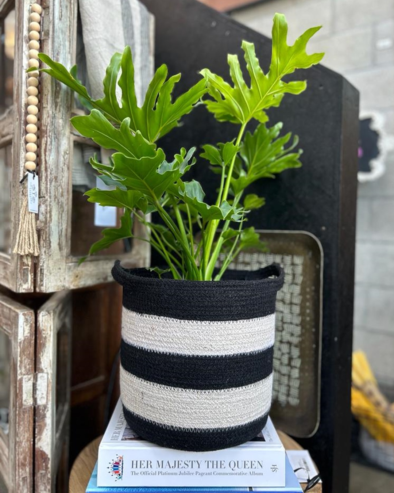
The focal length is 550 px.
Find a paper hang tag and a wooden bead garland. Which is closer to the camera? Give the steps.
Paper hang tag: pixel (104, 210), depth: about 122.7 cm
Wooden bead garland: pixel (30, 137), depth: about 96.6 cm
Compare the depths: 96.6 < 122.7
Answer: wooden bead garland
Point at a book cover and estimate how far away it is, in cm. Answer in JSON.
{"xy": [188, 465], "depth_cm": 90.7}
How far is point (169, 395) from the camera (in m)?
0.889
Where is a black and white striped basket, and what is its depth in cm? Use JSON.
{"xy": [198, 356], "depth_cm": 87.8}
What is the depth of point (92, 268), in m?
1.098
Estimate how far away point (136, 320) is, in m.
0.918
